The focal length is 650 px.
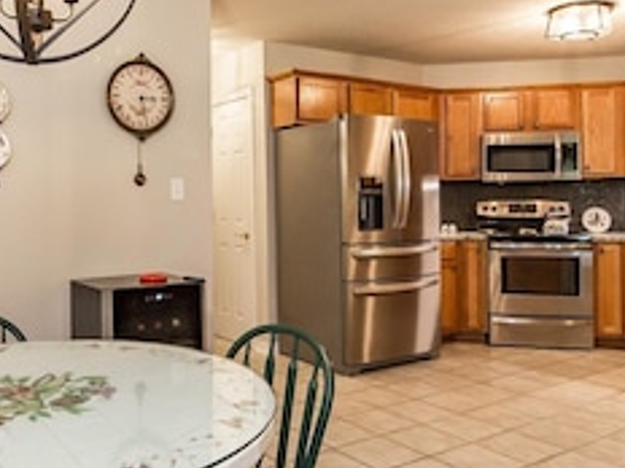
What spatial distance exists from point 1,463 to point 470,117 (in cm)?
533

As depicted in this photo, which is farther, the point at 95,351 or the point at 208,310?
the point at 208,310

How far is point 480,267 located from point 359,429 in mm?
2603

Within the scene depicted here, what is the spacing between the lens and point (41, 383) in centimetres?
159

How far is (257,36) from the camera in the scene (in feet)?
15.9

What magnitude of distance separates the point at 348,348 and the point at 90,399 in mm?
3269

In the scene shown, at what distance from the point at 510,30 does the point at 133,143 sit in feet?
10.4

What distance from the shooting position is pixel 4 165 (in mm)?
2736

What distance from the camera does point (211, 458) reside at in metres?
1.19

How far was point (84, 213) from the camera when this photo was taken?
9.86 ft

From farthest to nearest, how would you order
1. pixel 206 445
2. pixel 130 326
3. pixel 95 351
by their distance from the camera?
pixel 130 326, pixel 95 351, pixel 206 445

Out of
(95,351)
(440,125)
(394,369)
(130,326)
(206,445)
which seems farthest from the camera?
(440,125)

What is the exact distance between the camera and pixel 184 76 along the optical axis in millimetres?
3329

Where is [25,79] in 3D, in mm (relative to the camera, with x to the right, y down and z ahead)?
(-1334, -714, 2791)

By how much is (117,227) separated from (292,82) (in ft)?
7.27

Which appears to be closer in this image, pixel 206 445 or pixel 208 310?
pixel 206 445

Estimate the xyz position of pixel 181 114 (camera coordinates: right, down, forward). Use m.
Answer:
(-0.72, -0.64, 3.33)

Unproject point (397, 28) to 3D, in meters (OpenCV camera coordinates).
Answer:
(0.57, -1.53, 4.80)

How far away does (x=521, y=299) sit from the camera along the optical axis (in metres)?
5.55

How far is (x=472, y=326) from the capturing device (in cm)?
581

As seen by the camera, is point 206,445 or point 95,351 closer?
point 206,445

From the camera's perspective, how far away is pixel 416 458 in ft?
10.4

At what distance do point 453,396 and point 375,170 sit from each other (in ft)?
5.27
